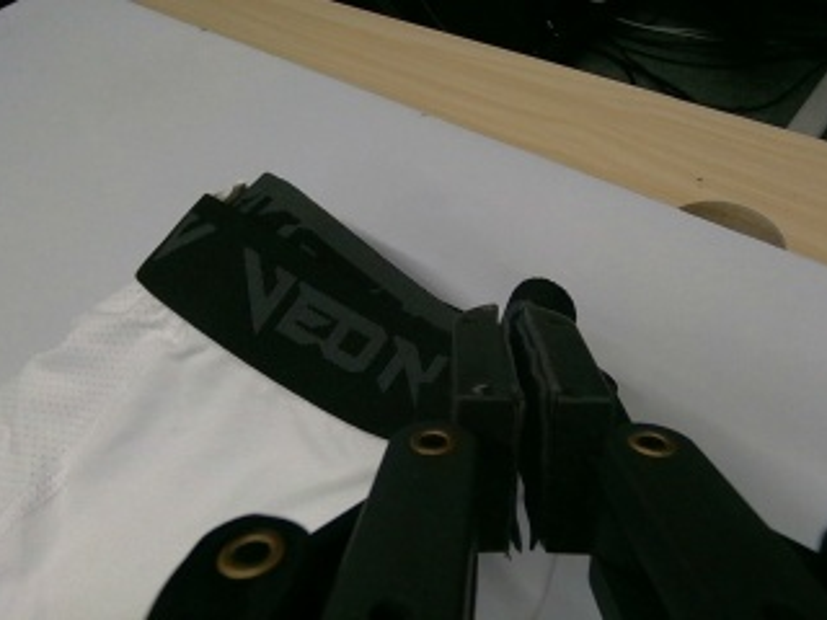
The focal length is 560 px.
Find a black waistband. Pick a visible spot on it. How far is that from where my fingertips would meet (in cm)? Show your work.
Where the fingertips would meet: pixel (496, 342), depth ≈ 11.2 cm
Black waistband: pixel (264, 272), depth ≈ 16.8 cm
Forward = object depth − fingertip depth = 16.8 − 11.2 = 5.6 cm
Right of the fingertips ≈ -6.5 cm
Down from the fingertips ≈ -1.8 cm
Straight-line distance = √(forward² + right² + down²) = √(5.6² + (-6.5)² + (-1.8)²) = 8.8 cm
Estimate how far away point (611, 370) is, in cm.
17.8
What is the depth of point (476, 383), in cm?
8.0
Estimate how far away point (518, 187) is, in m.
0.239
